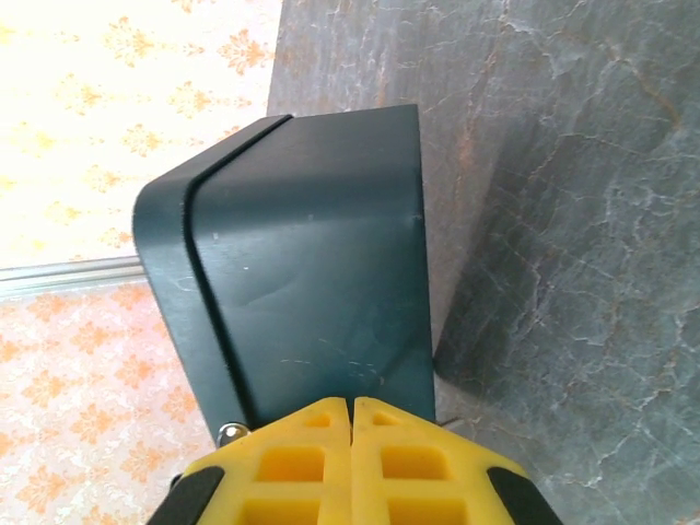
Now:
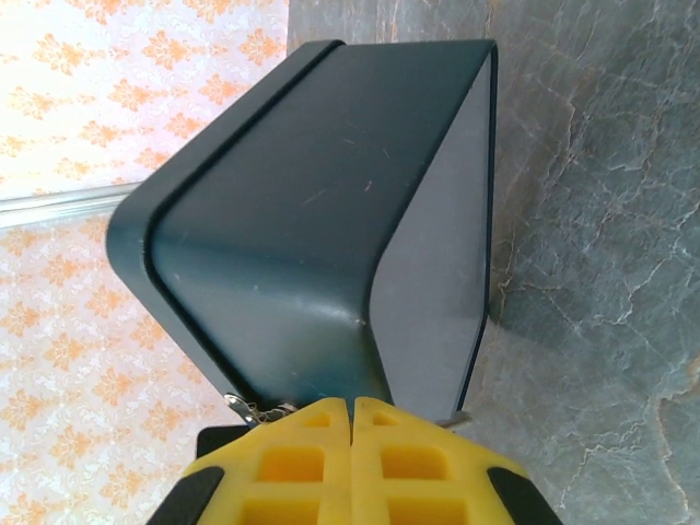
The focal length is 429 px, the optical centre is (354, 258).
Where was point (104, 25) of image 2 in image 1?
[82, 116]
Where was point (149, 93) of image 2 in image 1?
[120, 177]
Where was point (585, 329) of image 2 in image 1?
[555, 484]
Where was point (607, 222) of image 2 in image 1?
[572, 386]
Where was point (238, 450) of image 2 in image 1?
on the gripper
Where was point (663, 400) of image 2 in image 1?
out of view
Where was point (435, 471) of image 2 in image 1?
on the gripper
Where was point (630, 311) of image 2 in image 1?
[598, 476]
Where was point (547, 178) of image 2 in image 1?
[514, 331]
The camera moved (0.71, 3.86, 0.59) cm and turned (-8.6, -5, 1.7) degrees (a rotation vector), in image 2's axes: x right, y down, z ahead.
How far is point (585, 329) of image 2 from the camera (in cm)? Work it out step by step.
Match in image 1: (555, 484)
Lens distortion: small
With the camera's turn undone = (555, 484) rotated by (8.6, 5, -1.7) degrees = (594, 409)
Disparity in y = 409 - 329 = 80 px
Pixels from centre = 409 - 258 = 151 px
Depth = (focal length × move down - pixels from centre × move ahead) / disparity = (429 × 3.86 - 151 × 0.59) / 80 = (1655.94 - 89.09) / 80 = 1566.85 / 80 = 19.6 cm
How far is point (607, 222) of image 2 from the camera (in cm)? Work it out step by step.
Match in image 1: (572, 386)
Lens distortion: small
With the camera's turn undone = (572, 386) rotated by (8.6, 5, -1.7) degrees = (616, 316)
Disparity in y = 316 - 222 = 94 px
Pixels from centre = 316 - 258 = 58 px
Depth = (focal length × move down - pixels from centre × move ahead) / disparity = (429 × 3.86 - 58 × 0.59) / 94 = (1655.94 - 34.22) / 94 = 1621.72 / 94 = 17.3 cm
